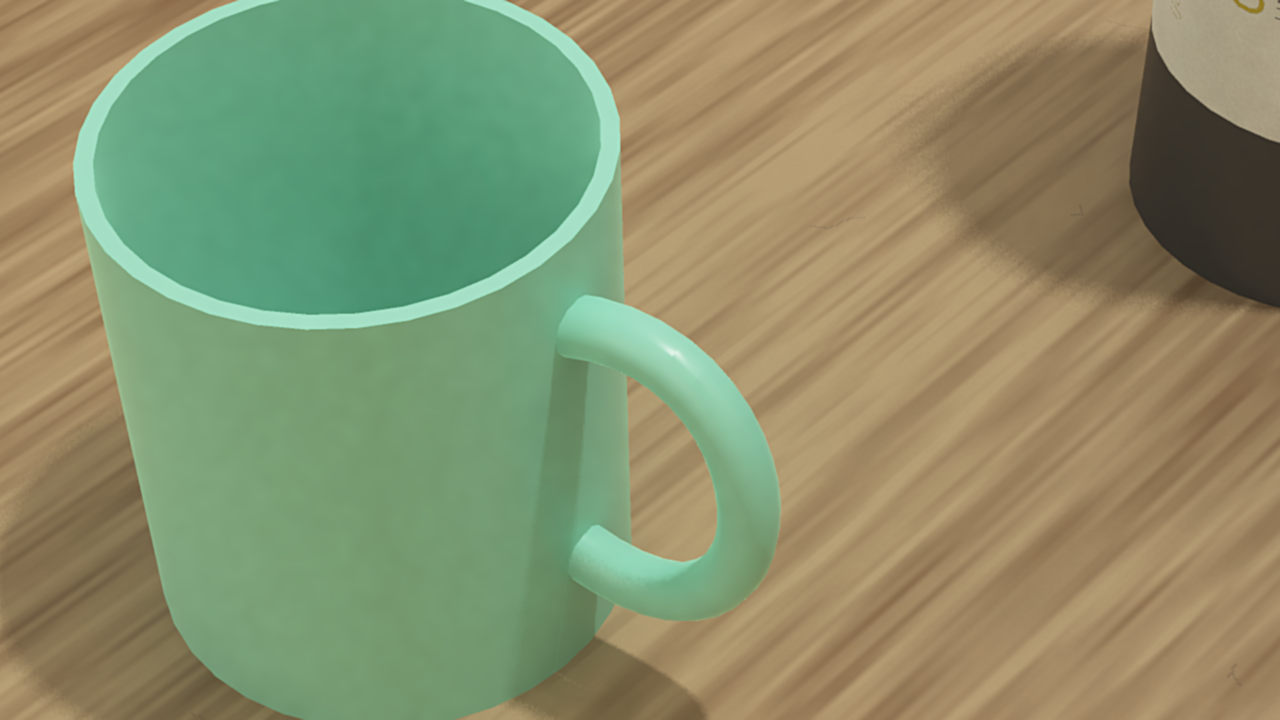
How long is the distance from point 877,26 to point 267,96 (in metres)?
0.180

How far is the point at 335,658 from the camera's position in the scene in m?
0.431

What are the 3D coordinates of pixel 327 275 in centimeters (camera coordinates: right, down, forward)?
(-5.7, -1.5, 47.8)

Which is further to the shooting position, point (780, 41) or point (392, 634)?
point (780, 41)

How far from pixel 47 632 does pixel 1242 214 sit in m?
0.237

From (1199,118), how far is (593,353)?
0.160m

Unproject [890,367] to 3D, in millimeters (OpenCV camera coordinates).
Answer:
(48, 1, 503)

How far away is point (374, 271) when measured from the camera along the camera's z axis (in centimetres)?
48.0

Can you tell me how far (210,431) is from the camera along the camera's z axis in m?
0.400

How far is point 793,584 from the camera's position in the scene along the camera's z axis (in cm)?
46.5

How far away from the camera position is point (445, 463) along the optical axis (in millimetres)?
401

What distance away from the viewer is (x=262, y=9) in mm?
434

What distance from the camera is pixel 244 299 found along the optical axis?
0.471m

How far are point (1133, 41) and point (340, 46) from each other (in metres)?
0.207

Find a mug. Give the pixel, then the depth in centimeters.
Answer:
(413, 430), 39.4 centimeters

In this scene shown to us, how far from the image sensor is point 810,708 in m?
0.445

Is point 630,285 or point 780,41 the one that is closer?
point 630,285

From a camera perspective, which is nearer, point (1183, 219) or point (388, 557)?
point (388, 557)
